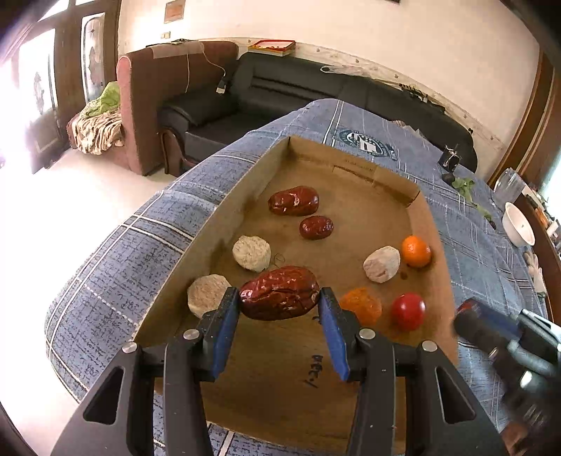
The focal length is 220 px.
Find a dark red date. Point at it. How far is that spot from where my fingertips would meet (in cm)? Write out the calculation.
Where the fingertips would meet: pixel (279, 292), depth ~ 13.1 cm
Dark red date: pixel (316, 227), depth ~ 18.4 cm
Ahead = object depth - fingertip depth = 18.4 - 13.1 = 5.3 cm
Right of the fingertips ~ 3.2 cm
Down from the fingertips ~ -4.3 cm
Distance = sqrt(ahead**2 + right**2 + down**2) = sqrt(5.3**2 + 3.2**2 + (-4.3)**2) = 7.5 cm
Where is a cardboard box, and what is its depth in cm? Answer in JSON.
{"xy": [263, 396], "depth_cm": 10.4}
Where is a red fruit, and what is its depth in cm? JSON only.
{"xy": [407, 309], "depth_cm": 13.6}
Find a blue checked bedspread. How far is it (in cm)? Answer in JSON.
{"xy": [147, 255], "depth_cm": 15.0}
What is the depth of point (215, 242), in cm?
15.4
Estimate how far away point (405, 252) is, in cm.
18.9
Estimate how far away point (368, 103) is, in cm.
105.4
